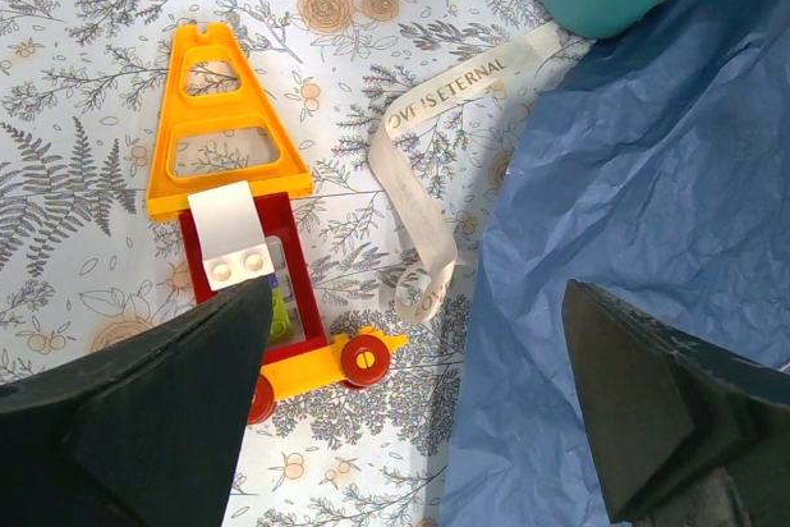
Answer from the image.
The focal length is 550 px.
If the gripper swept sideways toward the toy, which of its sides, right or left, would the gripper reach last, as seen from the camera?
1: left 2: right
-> 1
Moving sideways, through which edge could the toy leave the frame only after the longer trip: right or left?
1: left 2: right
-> 2
